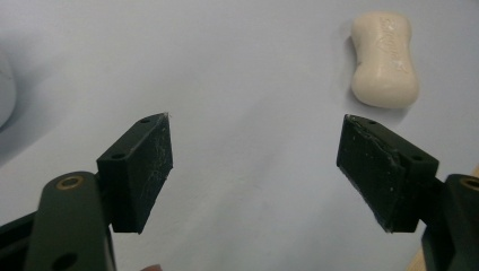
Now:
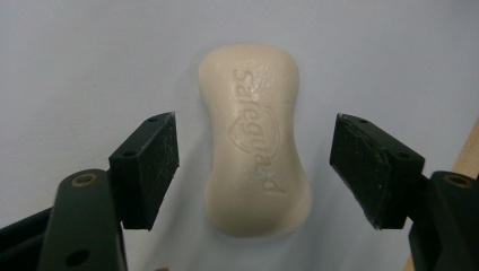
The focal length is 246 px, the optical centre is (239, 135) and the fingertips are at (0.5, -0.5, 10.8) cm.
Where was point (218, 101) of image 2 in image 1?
[369, 31]
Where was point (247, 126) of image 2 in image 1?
[386, 41]
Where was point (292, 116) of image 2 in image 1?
[409, 41]
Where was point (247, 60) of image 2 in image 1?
[387, 14]
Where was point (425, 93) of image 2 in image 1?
out of view
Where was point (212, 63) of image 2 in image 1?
[366, 15]
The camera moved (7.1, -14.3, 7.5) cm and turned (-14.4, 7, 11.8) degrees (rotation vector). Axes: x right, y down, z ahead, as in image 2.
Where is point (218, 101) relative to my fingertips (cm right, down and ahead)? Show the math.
Same point in image 1: (369, 31)
Lens distortion: small
Corrected for the turn = (369, 31) rotated by (14.4, -7, -11.8) degrees = (318, -69)
Parallax in y = -69 - 101 = -170 px
Pixels from centre = -69 - 135 = -204 px
Depth = (focal length * move down - pixels from centre * move ahead) / parallax = (246 * (-14.3) - (-204) * 7.5) / (-170) = (-3517.8 - (-1530)) / (-170) = -1987.8 / (-170) = 11.7 cm
Right of the camera = (x - centre x) * depth / focal length = (218 - 239) * 11.7 / 246 = -1.0 cm
Down from the camera = (y - centre y) * depth / focal length = (101 - 135) * 11.7 / 246 = -1.6 cm
Offset = (right, down, depth) - fingertips = (-1.0, -1.6, 11.7) - (0.5, -0.5, 10.8) = (-1.5, -1.1, 0.9) cm
Between the fingers? maybe
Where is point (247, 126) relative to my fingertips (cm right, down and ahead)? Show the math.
Same point in image 1: (386, 41)
Lens distortion: small
Corrected for the turn = (386, 41) rotated by (14.4, -7, -11.8) degrees = (336, -59)
Parallax in y = -59 - 126 = -185 px
Pixels from centre = -59 - 135 = -194 px
Depth = (focal length * move down - pixels from centre * move ahead) / parallax = (246 * (-14.3) - (-194) * 7.5) / (-185) = (-3517.8 - (-1455)) / (-185) = -2062.8 / (-185) = 11.2 cm
Right of the camera = (x - centre x) * depth / focal length = (247 - 239) * 11.2 / 246 = 0.4 cm
Down from the camera = (y - centre y) * depth / focal length = (126 - 135) * 11.2 / 246 = -0.4 cm
Offset = (right, down, depth) - fingertips = (0.4, -0.4, 11.2) - (0.5, -0.5, 10.8) = (-0.1, 0.1, 0.4) cm
Between the fingers? yes
